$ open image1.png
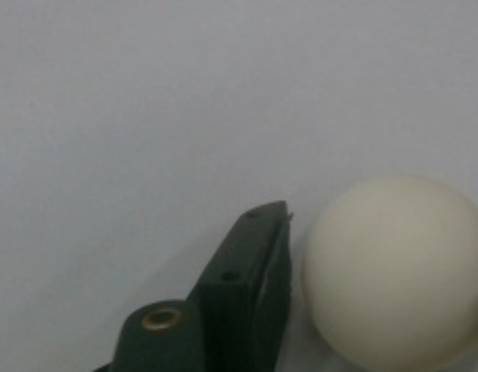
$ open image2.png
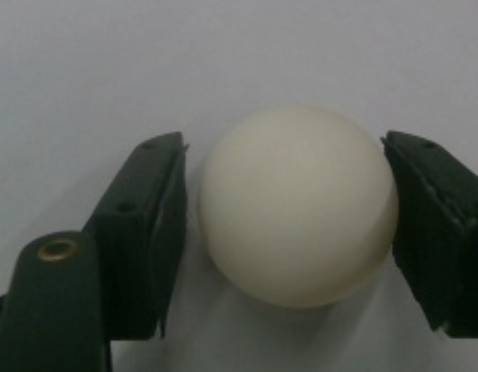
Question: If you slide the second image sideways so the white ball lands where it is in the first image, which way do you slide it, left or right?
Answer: right

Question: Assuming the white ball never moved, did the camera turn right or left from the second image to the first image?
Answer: left

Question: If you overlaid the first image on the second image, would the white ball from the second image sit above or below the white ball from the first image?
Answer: above

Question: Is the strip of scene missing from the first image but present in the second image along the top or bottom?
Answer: bottom

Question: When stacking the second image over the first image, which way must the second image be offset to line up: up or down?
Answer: down

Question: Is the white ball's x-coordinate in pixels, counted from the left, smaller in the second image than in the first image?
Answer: yes

